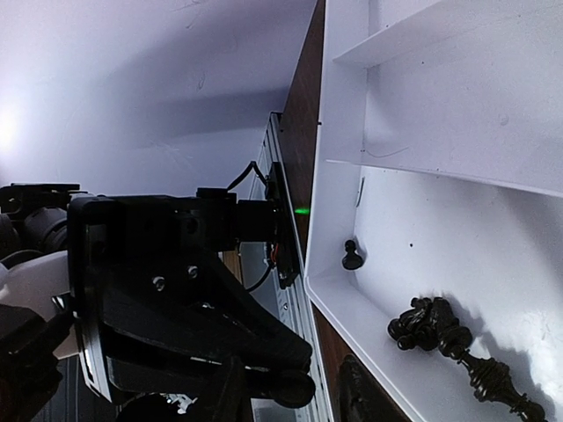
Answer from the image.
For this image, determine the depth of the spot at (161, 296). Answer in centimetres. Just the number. 9.9
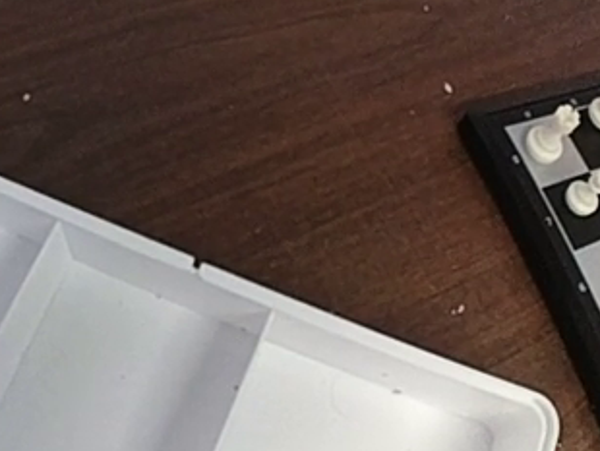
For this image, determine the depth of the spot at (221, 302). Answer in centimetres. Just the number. 22.2
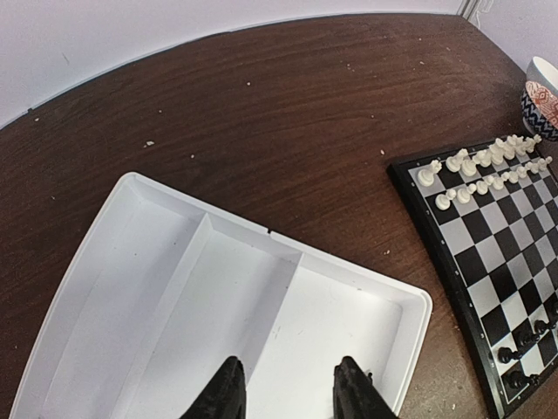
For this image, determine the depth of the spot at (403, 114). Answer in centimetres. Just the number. 33.2
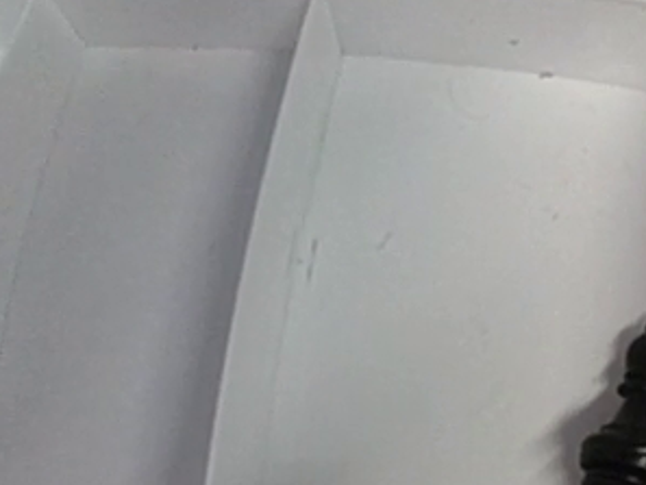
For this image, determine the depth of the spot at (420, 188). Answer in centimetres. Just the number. 17.9
